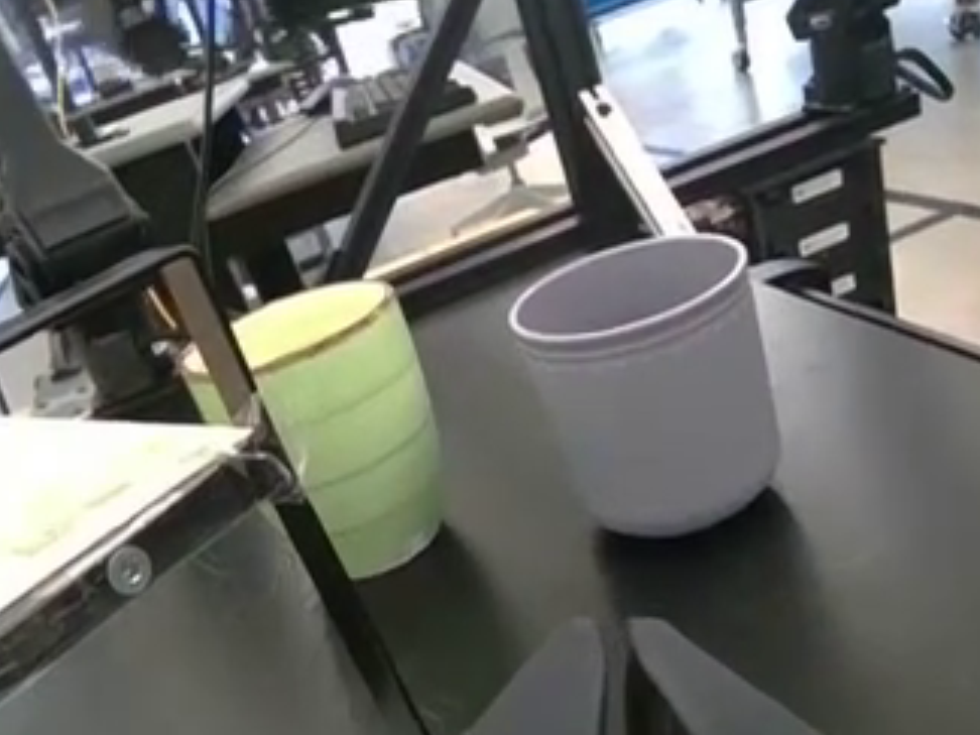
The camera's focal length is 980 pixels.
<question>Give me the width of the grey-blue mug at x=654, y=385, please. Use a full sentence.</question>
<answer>Width-wise, the grey-blue mug at x=654, y=385 comes in at 7.9 centimeters.</answer>
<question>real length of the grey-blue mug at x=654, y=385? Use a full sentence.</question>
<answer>The length of the grey-blue mug at x=654, y=385 is about 11.4 centimeters.</answer>
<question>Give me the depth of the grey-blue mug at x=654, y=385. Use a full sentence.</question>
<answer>Seen from the camera, the grey-blue mug at x=654, y=385 lies at a depth of 32.4 centimeters.</answer>
